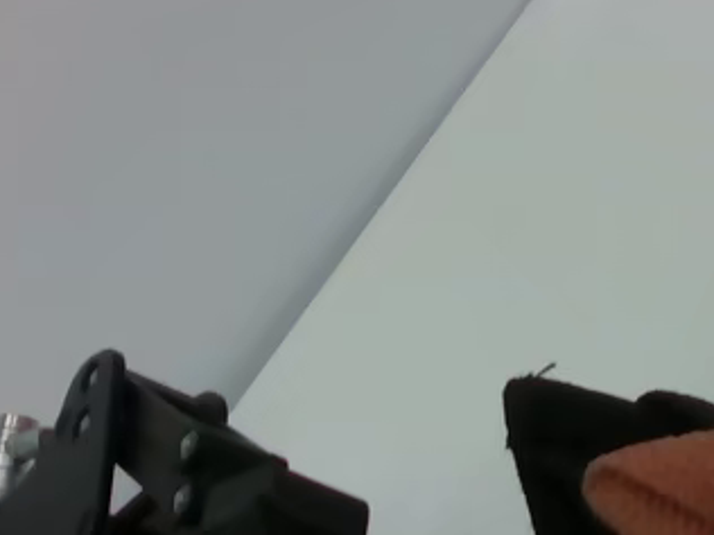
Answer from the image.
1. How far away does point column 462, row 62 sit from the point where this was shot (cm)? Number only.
81.3
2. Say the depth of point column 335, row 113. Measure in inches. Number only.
30.8
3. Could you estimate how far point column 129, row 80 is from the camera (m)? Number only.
0.725
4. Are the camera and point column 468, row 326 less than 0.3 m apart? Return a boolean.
False
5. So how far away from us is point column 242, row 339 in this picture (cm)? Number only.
78.6
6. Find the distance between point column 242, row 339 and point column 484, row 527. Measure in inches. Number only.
10.6
